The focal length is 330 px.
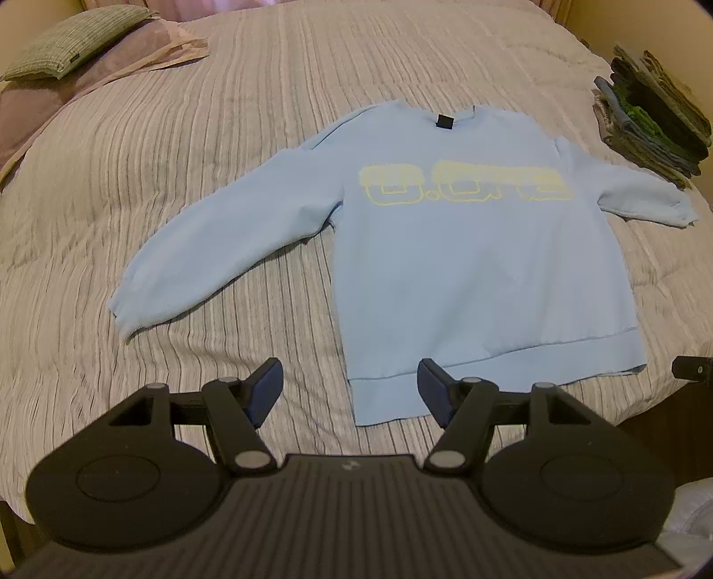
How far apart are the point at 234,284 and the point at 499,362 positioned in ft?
1.14

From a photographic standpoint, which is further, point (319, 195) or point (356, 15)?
point (356, 15)

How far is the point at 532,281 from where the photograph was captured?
421 millimetres

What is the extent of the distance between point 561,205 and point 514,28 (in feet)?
2.57

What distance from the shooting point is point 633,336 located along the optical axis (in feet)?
1.22

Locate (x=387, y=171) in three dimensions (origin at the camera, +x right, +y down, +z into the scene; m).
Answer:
(0.055, -0.188, 0.503)

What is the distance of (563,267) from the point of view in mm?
426

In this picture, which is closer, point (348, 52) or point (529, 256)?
point (529, 256)

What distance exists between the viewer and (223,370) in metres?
0.36

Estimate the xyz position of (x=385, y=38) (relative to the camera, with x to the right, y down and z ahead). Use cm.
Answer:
(9.0, -68.3, 70.8)

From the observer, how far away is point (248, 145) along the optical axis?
20.78 inches

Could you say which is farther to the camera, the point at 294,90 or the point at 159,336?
the point at 294,90

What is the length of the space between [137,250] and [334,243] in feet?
0.99

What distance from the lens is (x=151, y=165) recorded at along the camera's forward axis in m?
0.46

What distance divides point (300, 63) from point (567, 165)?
2.083 feet

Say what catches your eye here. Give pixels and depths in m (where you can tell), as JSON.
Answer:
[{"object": "light blue sweatshirt", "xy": [468, 267], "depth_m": 0.434}, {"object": "bedspread", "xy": [178, 156], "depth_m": 0.485}, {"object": "pillow", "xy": [67, 40]}]

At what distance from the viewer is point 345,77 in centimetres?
62.3

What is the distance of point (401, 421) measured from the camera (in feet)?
1.14
